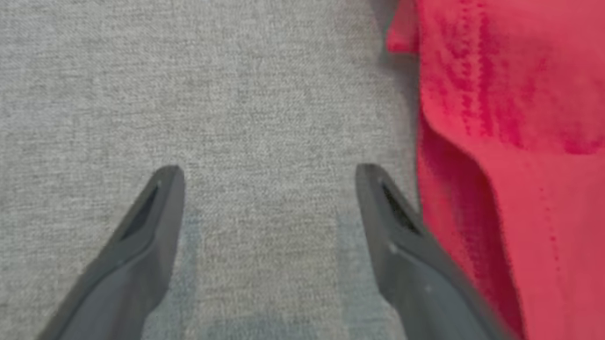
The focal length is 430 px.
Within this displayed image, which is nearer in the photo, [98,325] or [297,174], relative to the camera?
[98,325]

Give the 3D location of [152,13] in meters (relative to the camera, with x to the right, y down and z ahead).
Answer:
(-0.049, -0.051, 0.135)

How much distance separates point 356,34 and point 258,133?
4.8 cm

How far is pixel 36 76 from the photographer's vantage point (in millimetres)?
124

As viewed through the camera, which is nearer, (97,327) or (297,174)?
(97,327)

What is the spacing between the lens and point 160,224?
0.084m

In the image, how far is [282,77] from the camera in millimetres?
134

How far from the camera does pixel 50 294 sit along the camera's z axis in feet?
0.371

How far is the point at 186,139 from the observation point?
0.410 ft

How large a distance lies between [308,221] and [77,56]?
0.282 ft

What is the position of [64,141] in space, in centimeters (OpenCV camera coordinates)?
(-6.8, -0.8, 12.1)

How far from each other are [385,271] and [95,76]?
0.100m

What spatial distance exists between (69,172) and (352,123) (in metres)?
0.083

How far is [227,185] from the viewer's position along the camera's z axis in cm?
12.4

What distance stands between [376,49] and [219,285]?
8.7cm

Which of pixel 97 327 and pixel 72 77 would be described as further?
pixel 72 77

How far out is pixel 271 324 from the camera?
0.120 m

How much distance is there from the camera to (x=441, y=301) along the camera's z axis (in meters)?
0.069

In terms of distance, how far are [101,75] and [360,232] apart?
0.090 metres

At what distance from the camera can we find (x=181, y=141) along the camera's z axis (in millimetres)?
125

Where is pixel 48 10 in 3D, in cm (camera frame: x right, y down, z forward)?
(-8.1, -5.1, 13.0)
